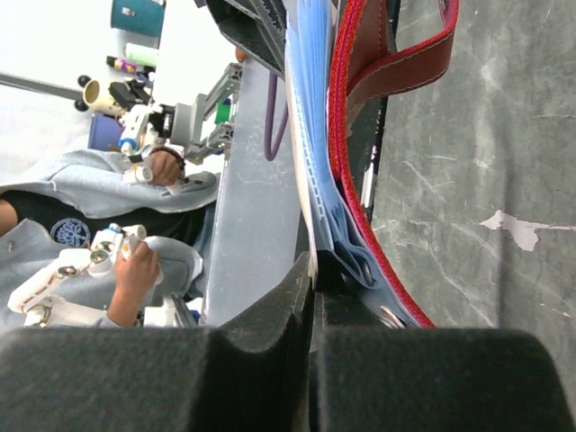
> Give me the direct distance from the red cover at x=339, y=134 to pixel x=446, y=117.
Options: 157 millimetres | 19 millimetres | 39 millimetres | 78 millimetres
157 millimetres
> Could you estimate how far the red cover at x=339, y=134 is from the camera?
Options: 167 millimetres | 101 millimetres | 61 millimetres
101 millimetres
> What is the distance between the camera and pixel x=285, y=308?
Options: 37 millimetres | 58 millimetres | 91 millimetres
91 millimetres
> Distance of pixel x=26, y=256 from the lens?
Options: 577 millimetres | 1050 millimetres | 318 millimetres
1050 millimetres
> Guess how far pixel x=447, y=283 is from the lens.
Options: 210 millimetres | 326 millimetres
210 millimetres
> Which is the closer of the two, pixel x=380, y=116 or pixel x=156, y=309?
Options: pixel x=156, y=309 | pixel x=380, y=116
pixel x=380, y=116
